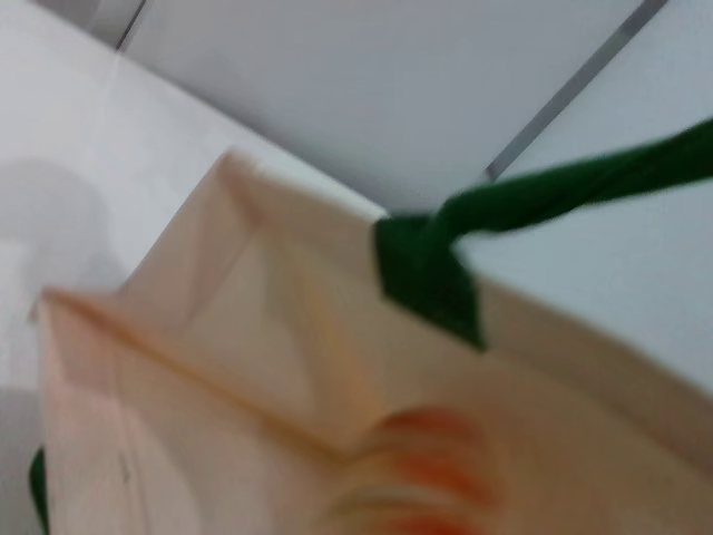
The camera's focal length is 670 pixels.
Measured from the camera, pixel (544, 74) is 0.665 m away.
From the lens, pixel (423, 81) is about 0.652 m away.
In the comparison between pixel (485, 21) and pixel (464, 168), the closer to the camera is pixel (485, 21).
The scene depth at pixel (361, 132) is 0.679 m.
